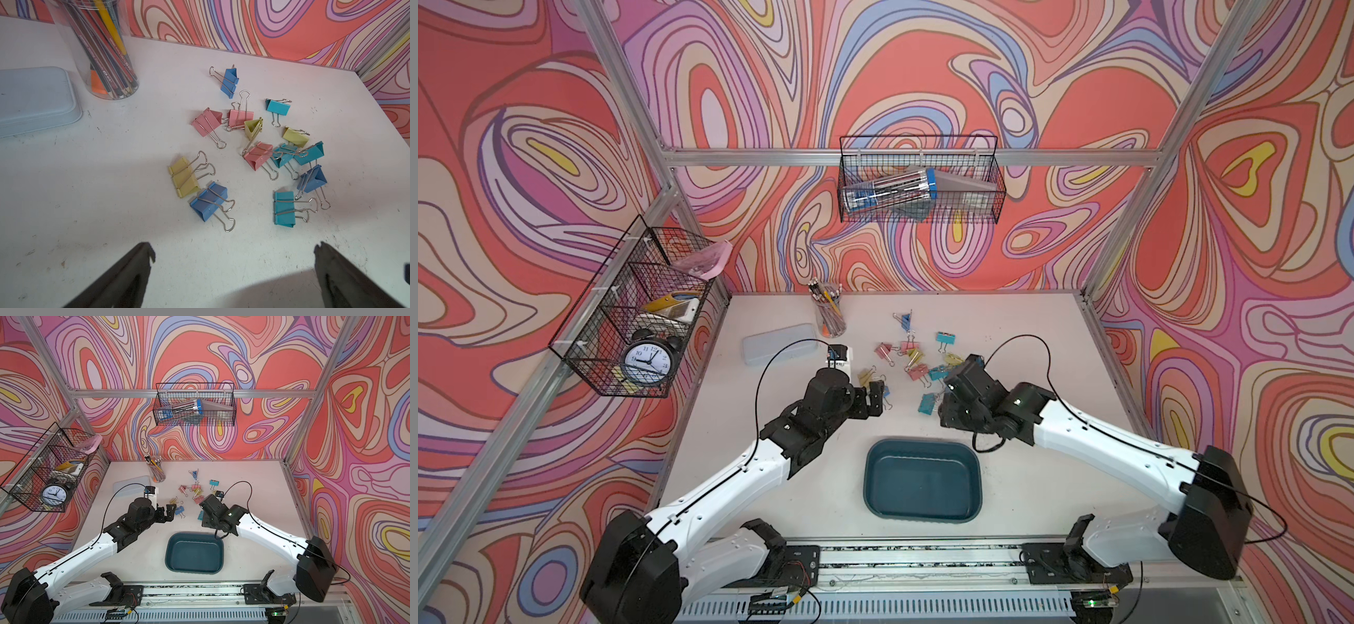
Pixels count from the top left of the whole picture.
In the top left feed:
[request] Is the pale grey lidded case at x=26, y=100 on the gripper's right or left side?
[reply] left
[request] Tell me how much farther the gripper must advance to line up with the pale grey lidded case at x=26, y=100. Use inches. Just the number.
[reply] 7.0
